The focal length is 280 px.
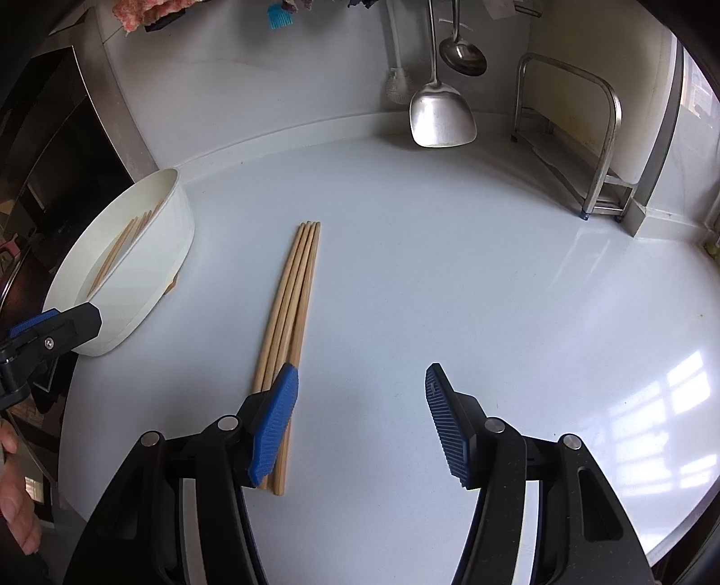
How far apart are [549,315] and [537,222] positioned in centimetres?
11.8

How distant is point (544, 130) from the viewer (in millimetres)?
322

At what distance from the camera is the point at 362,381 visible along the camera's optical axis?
177 mm

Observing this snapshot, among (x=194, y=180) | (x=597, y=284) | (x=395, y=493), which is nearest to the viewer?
(x=395, y=493)

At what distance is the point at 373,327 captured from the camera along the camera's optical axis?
19.9 centimetres

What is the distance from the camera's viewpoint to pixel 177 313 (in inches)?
9.28

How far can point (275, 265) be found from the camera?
0.249 metres

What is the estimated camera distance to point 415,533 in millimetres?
117

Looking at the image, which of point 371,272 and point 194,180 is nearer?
point 371,272

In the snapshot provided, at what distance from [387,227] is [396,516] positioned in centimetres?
23.7

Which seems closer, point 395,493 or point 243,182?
point 395,493

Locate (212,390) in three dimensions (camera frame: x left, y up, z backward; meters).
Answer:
(0.115, -0.065, -0.184)

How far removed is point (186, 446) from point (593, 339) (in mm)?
258

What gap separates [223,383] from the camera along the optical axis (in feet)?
0.616

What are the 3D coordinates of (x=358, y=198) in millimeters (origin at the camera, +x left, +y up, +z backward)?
(3, 121, -292)

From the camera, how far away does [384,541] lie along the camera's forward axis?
117mm

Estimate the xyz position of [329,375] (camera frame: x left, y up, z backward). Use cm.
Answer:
(2.2, -4.6, -18.2)

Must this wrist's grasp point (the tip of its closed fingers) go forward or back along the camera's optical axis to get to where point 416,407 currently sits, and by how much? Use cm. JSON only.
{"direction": "forward", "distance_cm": 3.3}

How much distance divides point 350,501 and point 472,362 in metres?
0.118

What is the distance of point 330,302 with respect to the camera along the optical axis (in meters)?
0.216

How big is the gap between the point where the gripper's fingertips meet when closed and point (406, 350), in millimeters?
64

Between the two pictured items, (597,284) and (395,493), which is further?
(597,284)

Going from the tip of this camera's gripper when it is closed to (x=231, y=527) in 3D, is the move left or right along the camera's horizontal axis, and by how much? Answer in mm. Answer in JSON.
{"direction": "left", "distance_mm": 28}

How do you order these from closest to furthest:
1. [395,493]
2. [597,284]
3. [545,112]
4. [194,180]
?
[395,493], [597,284], [545,112], [194,180]

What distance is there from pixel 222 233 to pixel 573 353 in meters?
0.373

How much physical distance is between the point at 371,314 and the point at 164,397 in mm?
191

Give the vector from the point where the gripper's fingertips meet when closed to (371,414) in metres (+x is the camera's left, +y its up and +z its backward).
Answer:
(-0.005, -0.030, -0.035)
